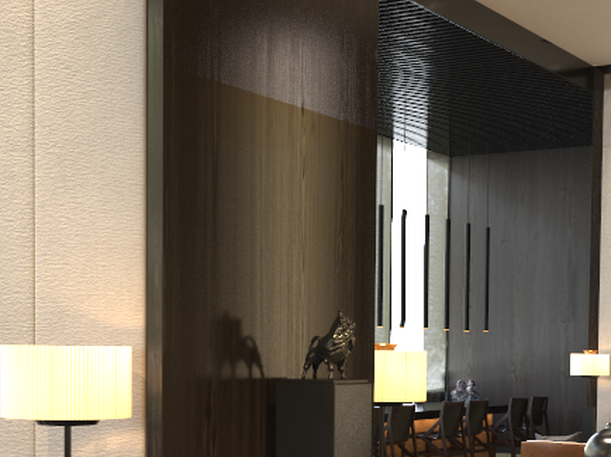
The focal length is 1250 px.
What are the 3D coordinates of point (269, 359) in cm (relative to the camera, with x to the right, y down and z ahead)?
(-12, 45, 430)

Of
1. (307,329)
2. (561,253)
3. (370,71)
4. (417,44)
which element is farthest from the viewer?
(561,253)

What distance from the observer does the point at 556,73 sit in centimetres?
1185

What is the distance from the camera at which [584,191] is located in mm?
15761

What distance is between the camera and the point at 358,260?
189 inches

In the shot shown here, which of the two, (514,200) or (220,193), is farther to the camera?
(514,200)

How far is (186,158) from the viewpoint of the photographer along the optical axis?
13.1ft

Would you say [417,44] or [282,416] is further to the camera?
[417,44]

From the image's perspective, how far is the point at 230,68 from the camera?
13.8ft

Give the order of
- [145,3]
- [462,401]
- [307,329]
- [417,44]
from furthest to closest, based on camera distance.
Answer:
1. [462,401]
2. [417,44]
3. [307,329]
4. [145,3]

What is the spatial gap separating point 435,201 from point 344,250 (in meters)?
12.3

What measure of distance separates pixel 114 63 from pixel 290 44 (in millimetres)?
703

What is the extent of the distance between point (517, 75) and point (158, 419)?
8750mm

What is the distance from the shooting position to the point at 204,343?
4.02m

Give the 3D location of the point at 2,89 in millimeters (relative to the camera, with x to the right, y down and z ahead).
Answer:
(-1008, -453, 4354)

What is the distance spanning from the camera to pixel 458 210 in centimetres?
1675

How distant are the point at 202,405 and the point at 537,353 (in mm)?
12421

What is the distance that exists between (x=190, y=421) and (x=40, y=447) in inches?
22.4

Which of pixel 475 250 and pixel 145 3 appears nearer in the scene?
pixel 145 3

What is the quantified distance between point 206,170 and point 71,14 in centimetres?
67

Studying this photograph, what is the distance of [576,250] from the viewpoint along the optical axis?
51.7 ft

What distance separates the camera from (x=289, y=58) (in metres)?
4.49

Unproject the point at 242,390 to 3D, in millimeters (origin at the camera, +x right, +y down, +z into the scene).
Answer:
(-211, 540, 4167)
